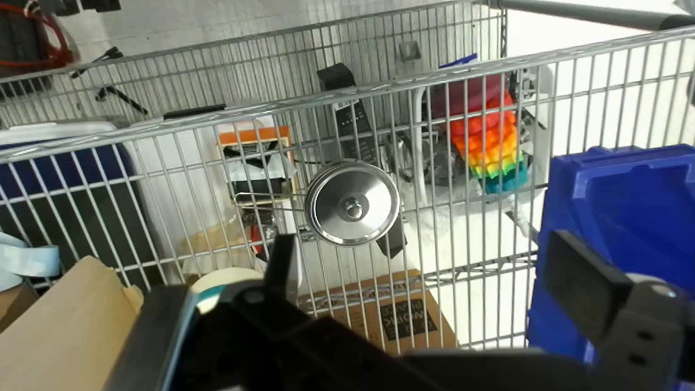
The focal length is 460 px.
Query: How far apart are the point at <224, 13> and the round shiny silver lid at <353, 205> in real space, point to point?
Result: 767 mm.
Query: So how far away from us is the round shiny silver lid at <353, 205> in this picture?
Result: 487 mm.
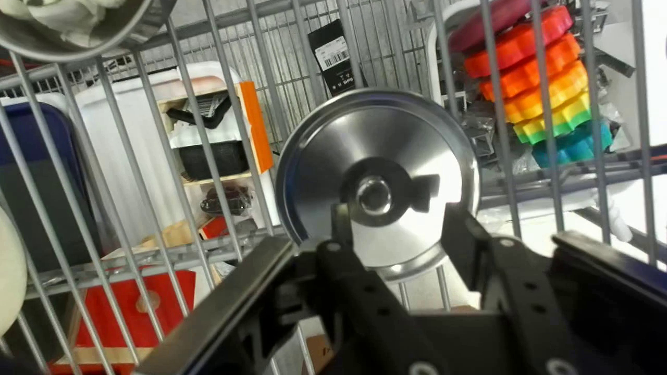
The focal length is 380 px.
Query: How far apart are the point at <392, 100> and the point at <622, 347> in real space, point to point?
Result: 134 mm.
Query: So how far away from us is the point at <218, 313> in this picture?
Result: 95 mm.
